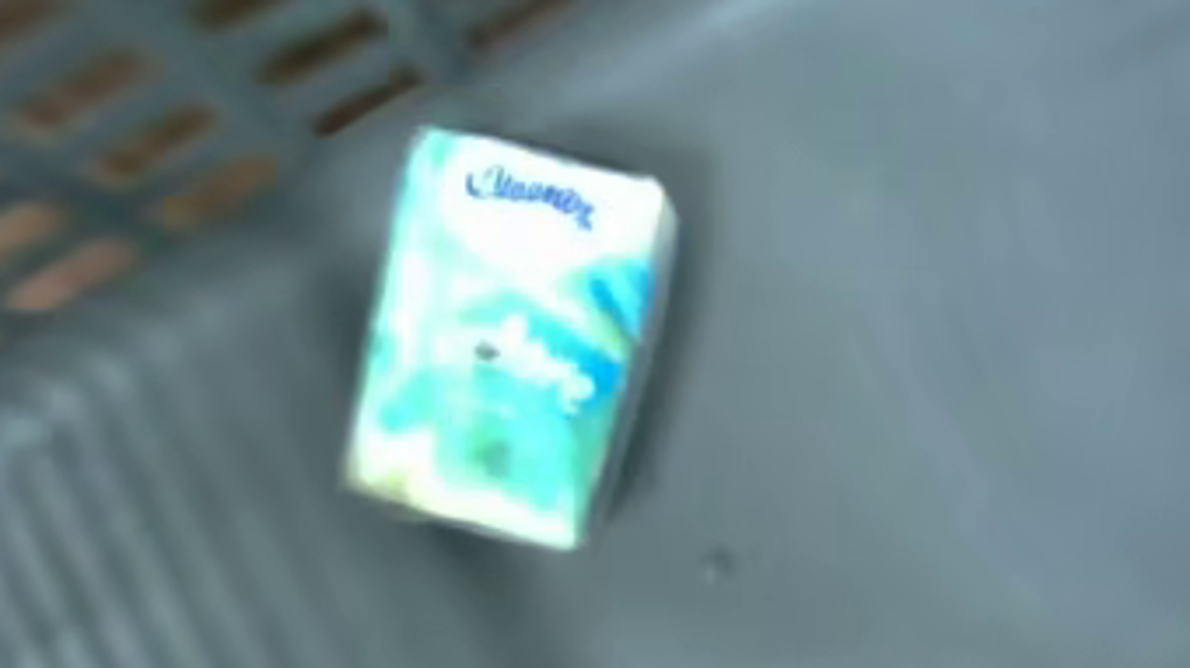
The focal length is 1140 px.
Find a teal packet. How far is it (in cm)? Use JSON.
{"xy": [530, 243], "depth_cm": 21.9}
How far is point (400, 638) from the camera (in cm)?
25.4
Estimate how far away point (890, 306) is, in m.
0.24
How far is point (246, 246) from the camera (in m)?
0.25
